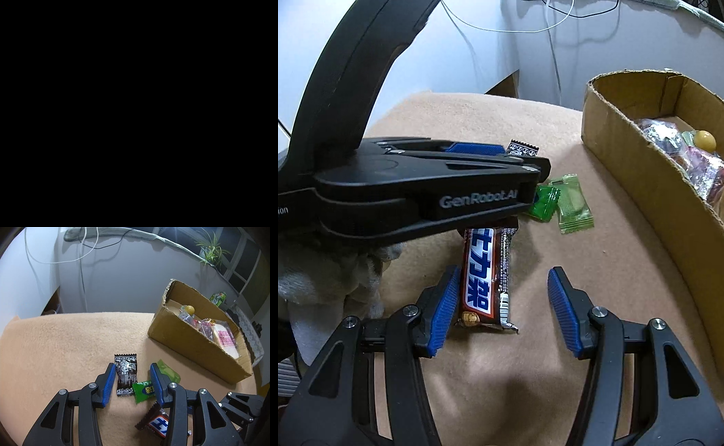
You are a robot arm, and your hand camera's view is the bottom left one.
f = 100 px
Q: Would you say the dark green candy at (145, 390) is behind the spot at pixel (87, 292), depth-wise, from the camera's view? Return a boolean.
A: false
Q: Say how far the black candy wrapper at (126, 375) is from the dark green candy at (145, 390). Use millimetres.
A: About 29 mm apart.
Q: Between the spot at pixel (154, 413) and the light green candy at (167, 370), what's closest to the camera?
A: The nearer one is the spot at pixel (154, 413).
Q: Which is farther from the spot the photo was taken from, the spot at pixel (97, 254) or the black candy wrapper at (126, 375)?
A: the spot at pixel (97, 254)
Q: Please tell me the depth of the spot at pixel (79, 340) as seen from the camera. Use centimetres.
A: The depth is 13.2 cm.
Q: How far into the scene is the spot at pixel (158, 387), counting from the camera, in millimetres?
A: Approximately 80 mm.
